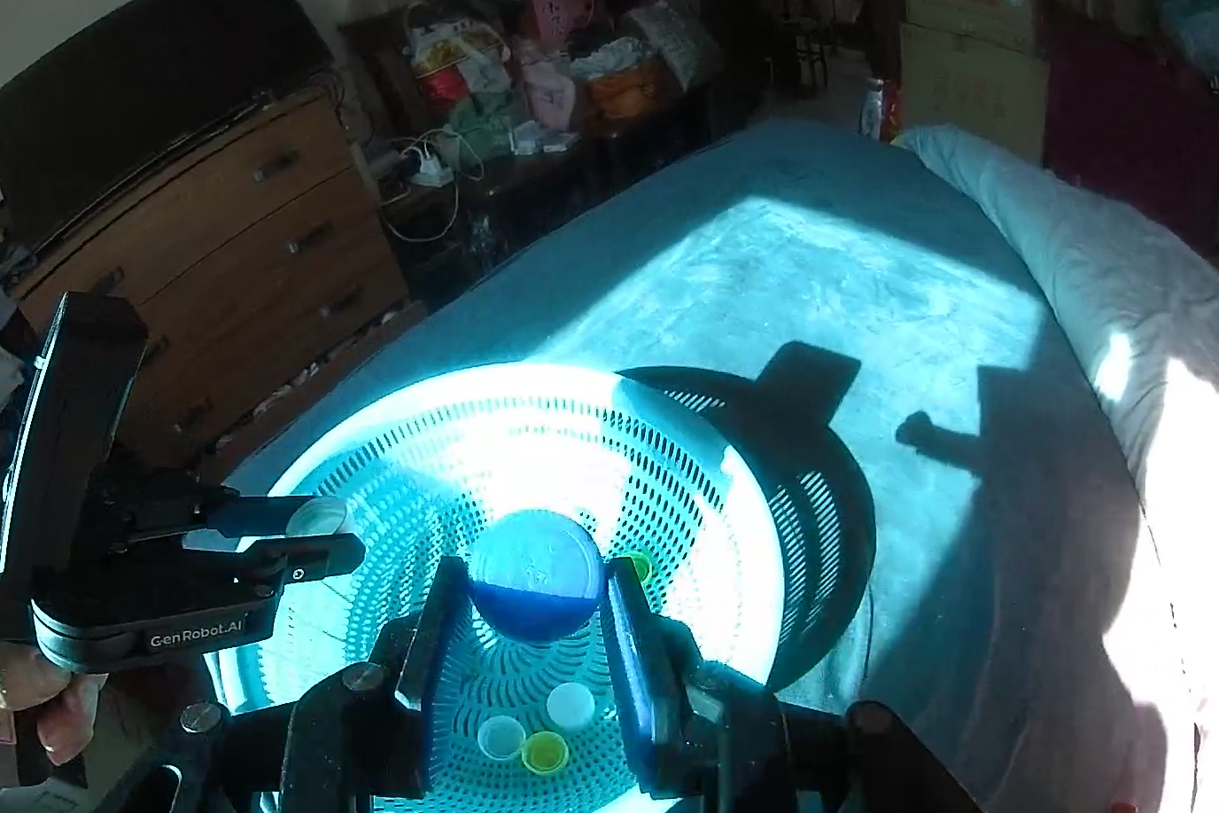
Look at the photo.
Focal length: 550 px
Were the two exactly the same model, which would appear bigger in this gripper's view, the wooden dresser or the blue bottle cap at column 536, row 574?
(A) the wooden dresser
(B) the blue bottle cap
(B) the blue bottle cap

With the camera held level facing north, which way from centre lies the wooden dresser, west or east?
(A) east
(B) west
(B) west

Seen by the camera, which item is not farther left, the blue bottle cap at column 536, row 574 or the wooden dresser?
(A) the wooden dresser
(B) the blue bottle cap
(B) the blue bottle cap

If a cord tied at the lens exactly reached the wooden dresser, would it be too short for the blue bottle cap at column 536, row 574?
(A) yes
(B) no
(B) no

